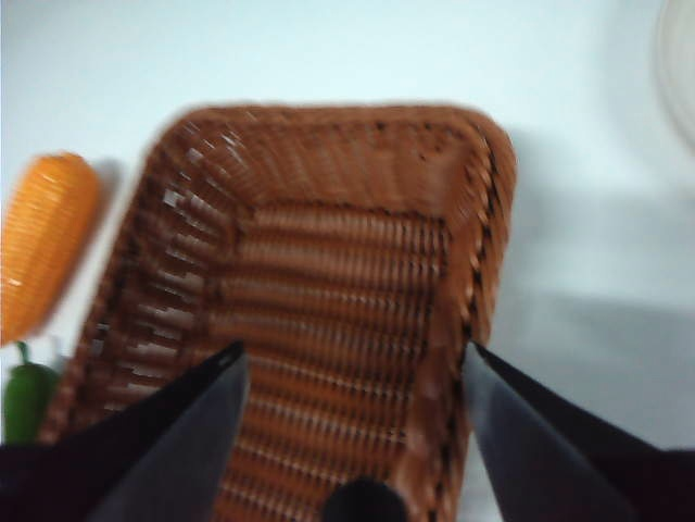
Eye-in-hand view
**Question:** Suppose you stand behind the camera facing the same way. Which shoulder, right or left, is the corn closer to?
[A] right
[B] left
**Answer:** B

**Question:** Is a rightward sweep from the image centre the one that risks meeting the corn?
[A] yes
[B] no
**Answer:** B

